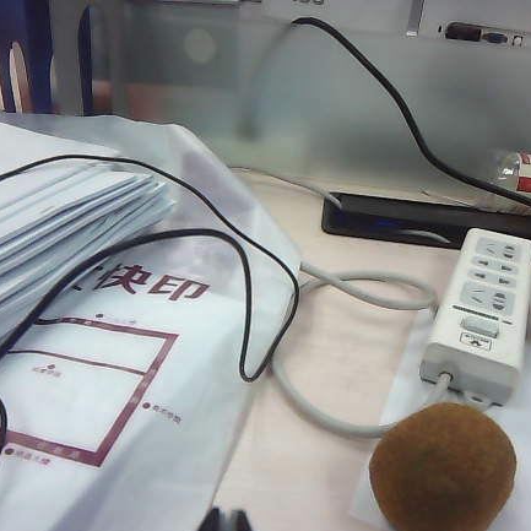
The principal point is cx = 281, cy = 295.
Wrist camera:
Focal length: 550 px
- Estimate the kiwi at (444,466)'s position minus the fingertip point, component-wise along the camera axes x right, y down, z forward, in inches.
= 3.1, 1.4, 5.7
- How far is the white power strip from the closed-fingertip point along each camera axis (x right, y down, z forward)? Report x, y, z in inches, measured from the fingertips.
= 5.1, -0.4, 9.8
